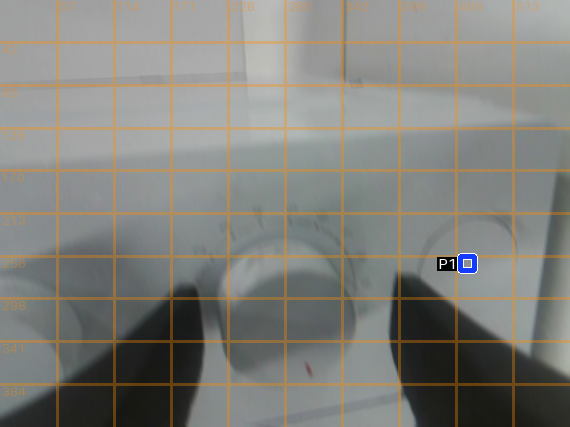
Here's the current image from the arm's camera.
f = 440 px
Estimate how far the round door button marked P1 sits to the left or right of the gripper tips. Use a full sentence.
In the left-right direction, the round door button marked P1 is displaced from the claw by 58 mm right.

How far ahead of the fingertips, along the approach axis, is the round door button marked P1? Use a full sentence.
The fingertips would draw even with the round door button marked P1 after a forward move of 22 mm.

